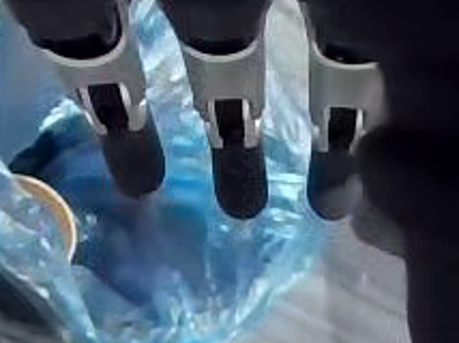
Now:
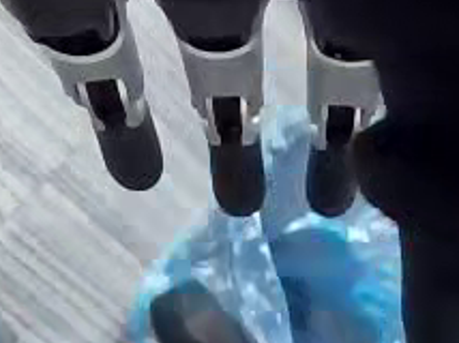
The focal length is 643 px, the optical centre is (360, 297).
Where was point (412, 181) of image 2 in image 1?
on the gripper
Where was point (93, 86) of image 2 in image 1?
on the gripper
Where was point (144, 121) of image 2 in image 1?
on the gripper
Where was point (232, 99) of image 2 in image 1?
on the gripper
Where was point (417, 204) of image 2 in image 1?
on the gripper
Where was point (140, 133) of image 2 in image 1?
on the gripper
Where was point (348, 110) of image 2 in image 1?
on the gripper
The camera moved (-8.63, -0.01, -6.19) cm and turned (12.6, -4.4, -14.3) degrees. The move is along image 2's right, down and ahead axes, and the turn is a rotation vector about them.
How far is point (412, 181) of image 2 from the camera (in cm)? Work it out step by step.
Match in image 1: it moves with the camera, so can't triangulate
Depth by eye ~ 6.4 cm
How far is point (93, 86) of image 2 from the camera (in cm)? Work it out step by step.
Match in image 1: it moves with the camera, so can't triangulate
Depth by eye ~ 13.7 cm
